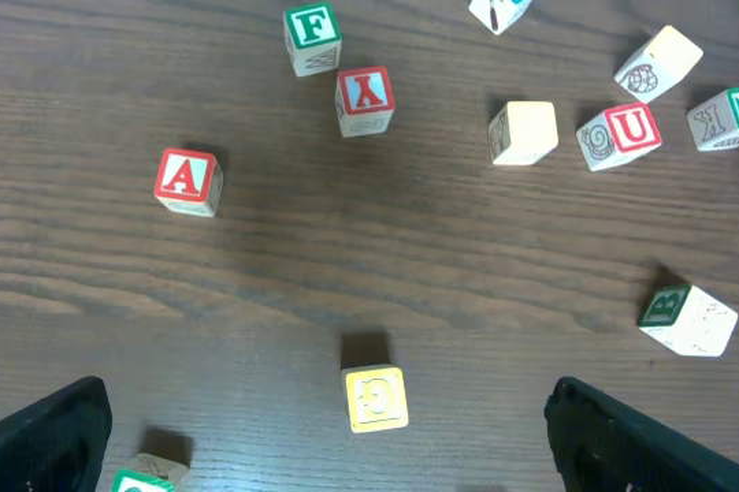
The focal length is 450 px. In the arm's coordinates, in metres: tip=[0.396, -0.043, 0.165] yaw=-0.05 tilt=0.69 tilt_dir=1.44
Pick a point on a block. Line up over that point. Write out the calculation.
Block: at (687, 320)
Where the gripper would land: (302, 370)
Offset right in the picture ≈ 0.216 m
Offset up in the picture ≈ 0.029 m
Picture right, in the arm's axes = (cos(yaw), sin(yaw)) = (cos(-0.05), sin(-0.05)) = (0.999, -0.050)
Picture up, in the arm's axes = (-sin(yaw), cos(yaw)) = (0.050, 0.999)
Move = offset right × picture right + offset up × picture up = 0.216 × (0.999, -0.050) + 0.029 × (0.050, 0.999) = (0.217, 0.018) m
Goal = tip + move = (0.396, -0.043) + (0.217, 0.018) = (0.613, -0.025) m
Length of the move = √(0.217² + 0.018²) = 0.218 m
Lined up before moving (within 0.02 m)? 0.218 ≥ 0.02, so no
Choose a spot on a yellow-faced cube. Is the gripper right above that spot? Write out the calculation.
Yellow-faced cube: at (371, 383)
Where the gripper would land: (302, 370)
Offset right in the picture ≈ 0.035 m
Offset up in the picture ≈ -0.005 m
Picture right, in the arm's axes = (cos(yaw), sin(yaw)) = (cos(-0.05), sin(-0.05)) = (0.999, -0.050)
Picture up, in the arm's axes = (-sin(yaw), cos(yaw)) = (0.050, 0.999)
Move = offset right × picture right + offset up × picture up = 0.035 × (0.999, -0.050) + (-0.005) × (0.050, 0.999) = (0.035, -0.007) m
Goal = tip + move = (0.396, -0.043) + (0.035, -0.007) = (0.431, -0.050) m
Length of the move = √(0.035² + (-0.007)²) = 0.036 m
Lined up (within 0.02 m)? 0.036 ≥ 0.02, so no
